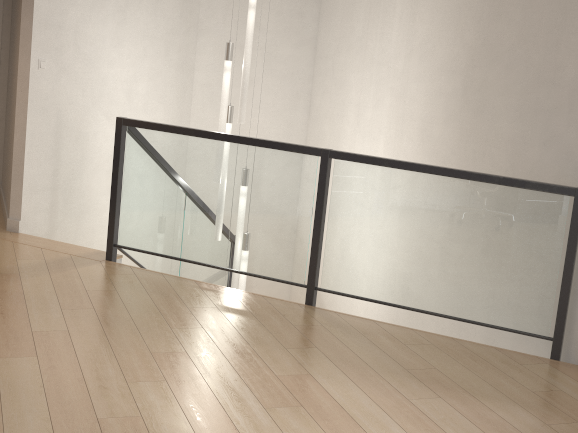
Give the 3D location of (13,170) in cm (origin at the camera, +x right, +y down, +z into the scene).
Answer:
(-205, -35, 681)

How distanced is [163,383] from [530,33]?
10.3 ft

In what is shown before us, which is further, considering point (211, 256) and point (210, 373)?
point (211, 256)

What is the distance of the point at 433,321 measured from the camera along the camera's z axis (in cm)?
656

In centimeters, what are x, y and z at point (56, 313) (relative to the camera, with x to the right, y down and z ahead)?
(-128, 53, 505)

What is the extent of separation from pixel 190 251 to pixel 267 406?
2.17 m

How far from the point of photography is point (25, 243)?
6548 millimetres

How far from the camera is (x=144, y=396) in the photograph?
4011 millimetres

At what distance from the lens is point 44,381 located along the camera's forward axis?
4084 millimetres

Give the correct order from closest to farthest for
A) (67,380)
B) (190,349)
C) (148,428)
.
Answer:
(148,428) < (67,380) < (190,349)

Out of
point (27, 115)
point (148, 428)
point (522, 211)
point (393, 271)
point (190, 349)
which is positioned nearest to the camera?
point (148, 428)

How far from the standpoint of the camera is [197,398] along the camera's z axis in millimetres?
4040

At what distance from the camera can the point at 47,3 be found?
21.9 feet

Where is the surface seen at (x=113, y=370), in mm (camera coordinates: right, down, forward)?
(-821, 723, 4284)

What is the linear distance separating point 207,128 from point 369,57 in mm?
1908

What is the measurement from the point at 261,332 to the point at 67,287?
1322mm

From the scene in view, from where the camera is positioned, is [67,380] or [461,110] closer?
[67,380]

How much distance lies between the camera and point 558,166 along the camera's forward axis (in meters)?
5.20

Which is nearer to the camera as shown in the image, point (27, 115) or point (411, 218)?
point (411, 218)

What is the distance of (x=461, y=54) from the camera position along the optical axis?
6.29 meters

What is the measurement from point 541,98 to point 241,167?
1955mm

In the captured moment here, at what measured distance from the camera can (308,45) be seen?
8.96 meters

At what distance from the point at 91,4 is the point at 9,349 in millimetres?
3549
